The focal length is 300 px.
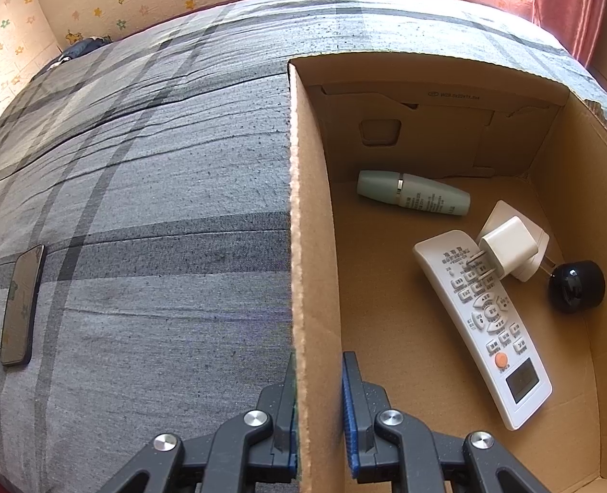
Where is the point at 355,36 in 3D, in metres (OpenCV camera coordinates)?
(0.083, -0.373, 0.417)

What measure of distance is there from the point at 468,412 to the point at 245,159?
0.28 m

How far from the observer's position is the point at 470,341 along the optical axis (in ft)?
0.47

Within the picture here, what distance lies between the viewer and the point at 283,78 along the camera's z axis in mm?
354

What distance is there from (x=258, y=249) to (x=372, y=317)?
0.315ft

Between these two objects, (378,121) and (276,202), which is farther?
(276,202)

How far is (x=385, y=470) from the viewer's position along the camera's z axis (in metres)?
0.06

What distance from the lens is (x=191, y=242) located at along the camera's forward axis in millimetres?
232

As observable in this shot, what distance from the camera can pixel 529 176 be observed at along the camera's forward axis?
0.22m

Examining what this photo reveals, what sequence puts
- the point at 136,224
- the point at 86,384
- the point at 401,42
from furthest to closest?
the point at 401,42 → the point at 136,224 → the point at 86,384

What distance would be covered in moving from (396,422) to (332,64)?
0.18 metres

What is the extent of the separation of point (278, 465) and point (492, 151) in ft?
0.86

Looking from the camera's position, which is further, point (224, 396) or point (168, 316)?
point (168, 316)

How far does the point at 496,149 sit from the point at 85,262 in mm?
398

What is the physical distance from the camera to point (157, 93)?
41.0 cm

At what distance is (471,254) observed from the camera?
0.560ft

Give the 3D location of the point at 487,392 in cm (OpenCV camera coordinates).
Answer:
(11.7, 8.9, 14.5)

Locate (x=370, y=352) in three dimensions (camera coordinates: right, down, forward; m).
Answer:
(0.041, 0.065, 0.170)

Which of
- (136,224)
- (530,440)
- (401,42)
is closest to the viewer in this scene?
(530,440)

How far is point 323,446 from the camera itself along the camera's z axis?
0.07 meters

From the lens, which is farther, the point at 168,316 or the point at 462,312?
the point at 168,316

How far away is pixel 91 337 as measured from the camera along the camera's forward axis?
7.76 inches

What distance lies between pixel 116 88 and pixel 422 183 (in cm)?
62.5
